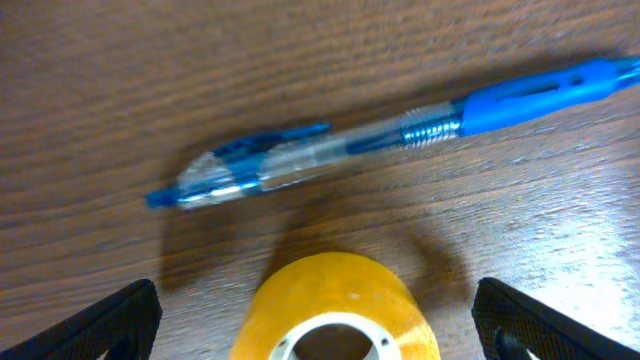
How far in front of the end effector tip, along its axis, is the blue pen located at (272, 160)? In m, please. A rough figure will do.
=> The blue pen located at (272, 160) is 0.01 m ahead.
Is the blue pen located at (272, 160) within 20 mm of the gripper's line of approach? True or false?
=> false
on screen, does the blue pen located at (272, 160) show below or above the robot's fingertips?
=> The blue pen located at (272, 160) appears above the robot's fingertips in the picture.
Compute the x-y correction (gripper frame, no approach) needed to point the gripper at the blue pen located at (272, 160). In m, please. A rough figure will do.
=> The sideways and vertical offset from the gripper's axis to the blue pen located at (272, 160) is 0.01 m to the left and 0.04 m up.
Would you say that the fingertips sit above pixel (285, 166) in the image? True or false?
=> False.
